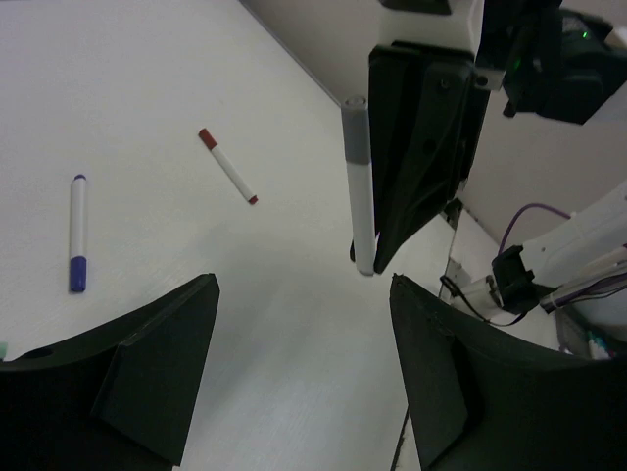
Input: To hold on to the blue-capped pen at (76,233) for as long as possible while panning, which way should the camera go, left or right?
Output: left
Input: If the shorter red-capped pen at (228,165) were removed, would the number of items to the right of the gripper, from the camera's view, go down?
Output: no
